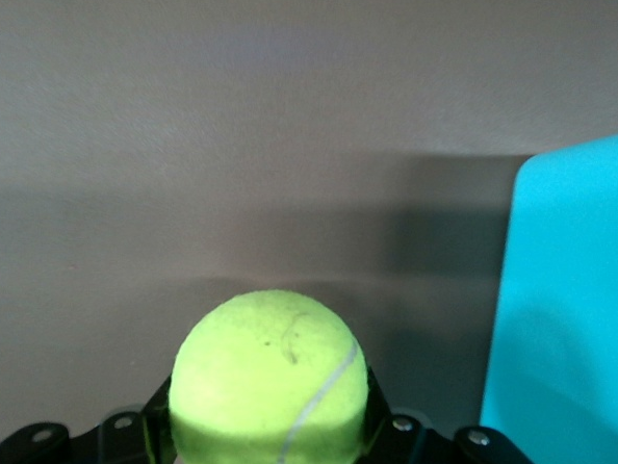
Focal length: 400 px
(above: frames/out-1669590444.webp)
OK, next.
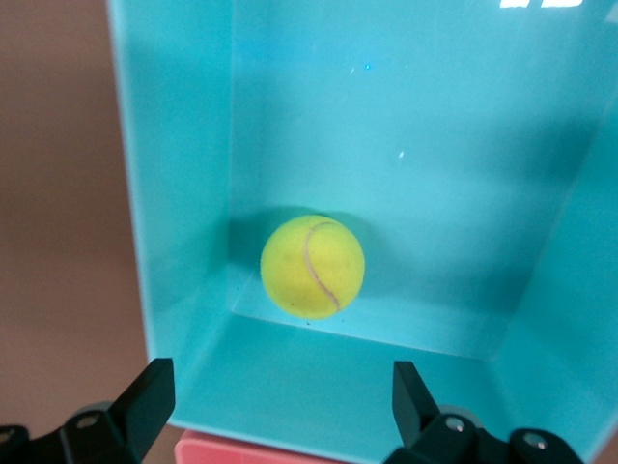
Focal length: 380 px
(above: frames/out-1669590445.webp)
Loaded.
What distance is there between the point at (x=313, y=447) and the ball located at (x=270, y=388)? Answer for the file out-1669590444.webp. about 20mm
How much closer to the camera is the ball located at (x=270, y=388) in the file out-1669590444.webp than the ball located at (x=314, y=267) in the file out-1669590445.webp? 95mm
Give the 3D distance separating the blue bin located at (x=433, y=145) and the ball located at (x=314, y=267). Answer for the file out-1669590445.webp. about 102mm
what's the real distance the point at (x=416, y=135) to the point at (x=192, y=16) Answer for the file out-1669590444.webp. about 101mm
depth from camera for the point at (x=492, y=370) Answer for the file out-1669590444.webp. about 179mm
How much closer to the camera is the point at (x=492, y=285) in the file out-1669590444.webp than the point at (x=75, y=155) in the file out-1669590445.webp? 79mm
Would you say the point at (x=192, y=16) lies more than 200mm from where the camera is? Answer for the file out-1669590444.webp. no
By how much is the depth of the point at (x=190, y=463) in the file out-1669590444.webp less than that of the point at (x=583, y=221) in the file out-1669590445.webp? 99mm
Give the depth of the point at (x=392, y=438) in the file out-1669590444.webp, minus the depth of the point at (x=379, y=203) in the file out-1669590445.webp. -137mm
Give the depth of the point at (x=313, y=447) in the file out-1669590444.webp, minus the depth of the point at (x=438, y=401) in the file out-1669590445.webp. -143mm
